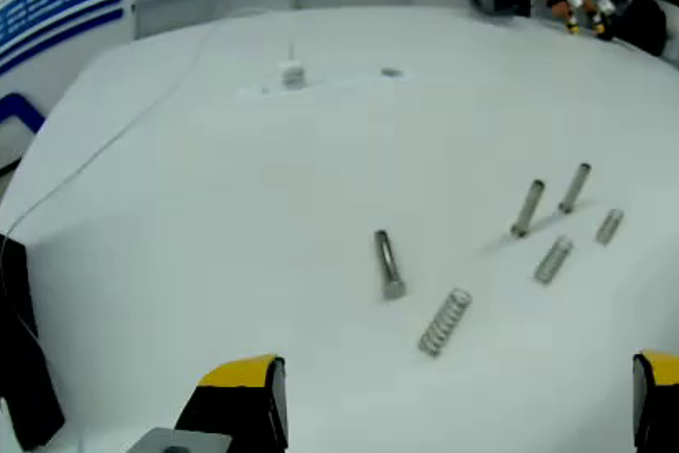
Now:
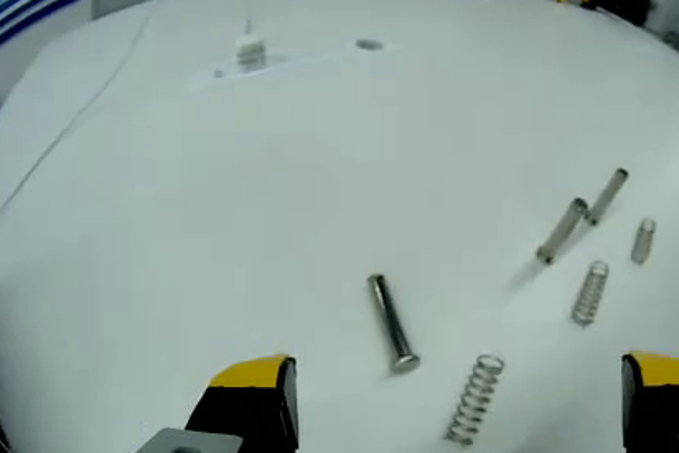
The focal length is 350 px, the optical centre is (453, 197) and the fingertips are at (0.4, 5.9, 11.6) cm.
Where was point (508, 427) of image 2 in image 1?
[470, 347]
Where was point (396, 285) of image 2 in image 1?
[394, 238]
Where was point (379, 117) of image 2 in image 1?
[397, 128]
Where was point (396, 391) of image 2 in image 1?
[385, 312]
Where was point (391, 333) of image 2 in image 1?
[386, 267]
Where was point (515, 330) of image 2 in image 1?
[485, 279]
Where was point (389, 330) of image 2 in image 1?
[385, 265]
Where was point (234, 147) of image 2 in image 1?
[279, 145]
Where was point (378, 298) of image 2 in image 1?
[379, 247]
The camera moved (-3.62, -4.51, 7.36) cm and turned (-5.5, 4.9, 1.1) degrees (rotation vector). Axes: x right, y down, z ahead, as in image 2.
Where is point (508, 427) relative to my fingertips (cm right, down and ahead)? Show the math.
Same point in image 1: (470, 347)
Lens distortion: too large to triangulate
Depth ≈ 16.2 cm
Right of the camera ≈ 3.0 cm
Down from the camera ≈ 12.7 cm
From the fingertips = (right, down, depth) - fingertips = (3.0, 12.7, 16.2) - (0.4, 5.9, 11.6) = (2.6, 6.8, 4.6) cm
Between the fingers? no
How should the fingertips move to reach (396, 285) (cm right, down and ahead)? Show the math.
Same point in image 1: (394, 238)
Lens distortion: small
Without the rotation = (394, 238) rotated by (5.5, -4.9, -1.1) degrees = (364, 206)
Disparity in y = 206 - 285 = -79 px
Pixels from centre = 206 - 197 = 9 px
Depth = (focal length * move down - pixels from centre * move ahead) / disparity = (350 * (-4.51) - 9 * 7.36) / (-79) = (-1578.5 - 66.24) / (-79) = -1644.74 / (-79) = 20.8 cm
Right of the camera ≈ -3.6 cm
Down from the camera ≈ 5.4 cm
From the fingertips = (right, down, depth) - fingertips = (-3.6, 5.4, 20.8) - (0.4, 5.9, 11.6) = (-4.0, -0.5, 9.2) cm
Between the fingers? no
